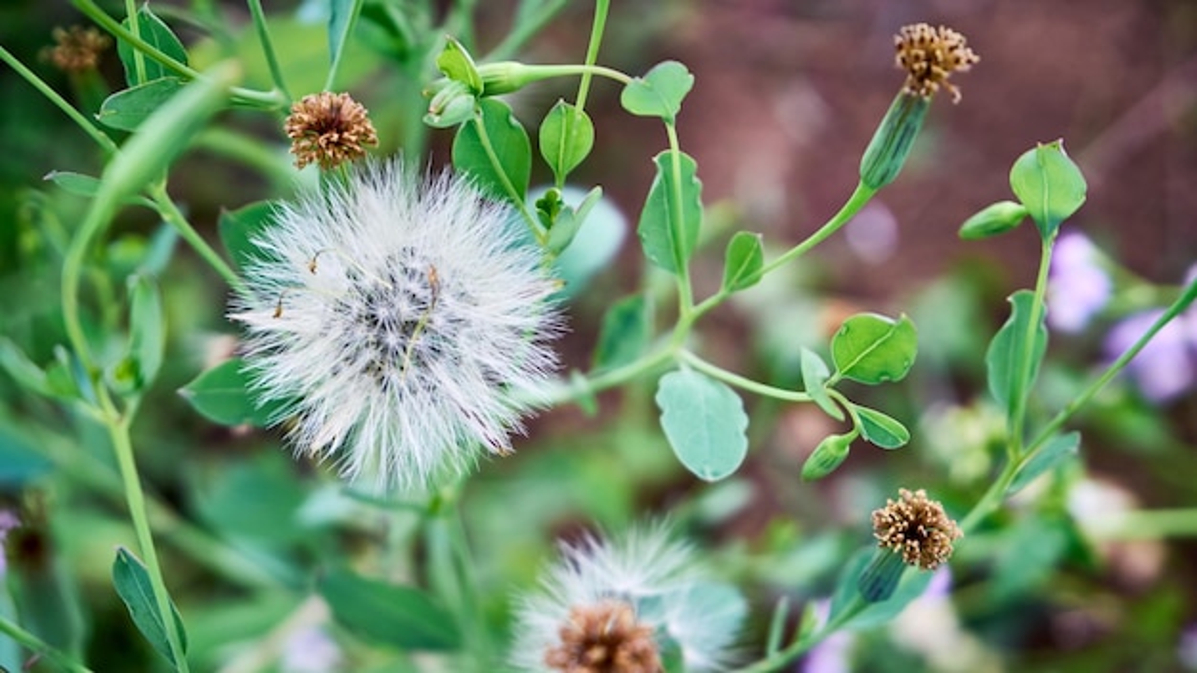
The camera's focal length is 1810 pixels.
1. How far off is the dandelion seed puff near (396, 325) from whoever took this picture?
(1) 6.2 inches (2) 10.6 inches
2
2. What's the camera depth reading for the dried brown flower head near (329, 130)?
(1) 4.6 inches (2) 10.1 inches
2
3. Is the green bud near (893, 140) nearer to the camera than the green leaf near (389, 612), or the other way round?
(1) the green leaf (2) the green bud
2
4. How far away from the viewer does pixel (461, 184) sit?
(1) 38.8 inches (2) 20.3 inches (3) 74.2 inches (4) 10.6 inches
4
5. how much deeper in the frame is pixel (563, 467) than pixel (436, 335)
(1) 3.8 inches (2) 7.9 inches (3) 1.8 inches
2
